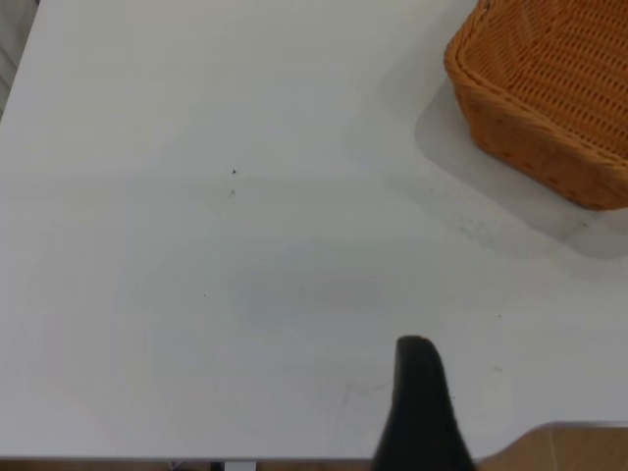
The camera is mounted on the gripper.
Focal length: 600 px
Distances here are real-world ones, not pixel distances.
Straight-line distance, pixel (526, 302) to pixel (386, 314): 106mm.
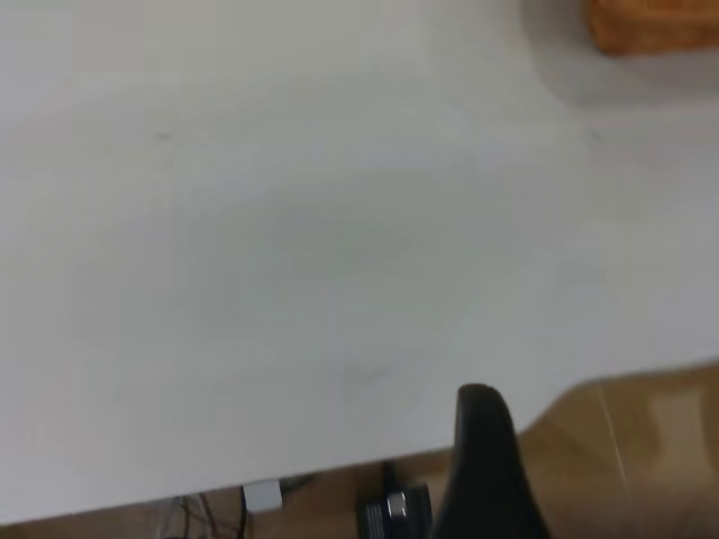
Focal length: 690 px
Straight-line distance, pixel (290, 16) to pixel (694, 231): 312mm.
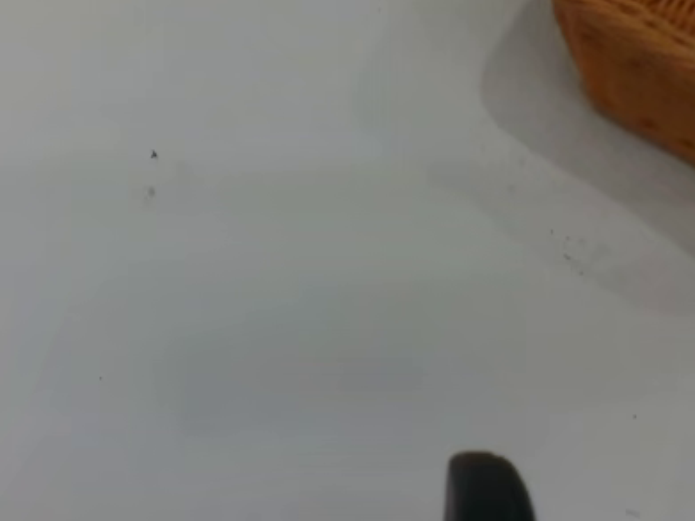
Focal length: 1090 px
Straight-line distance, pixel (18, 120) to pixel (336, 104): 153mm.
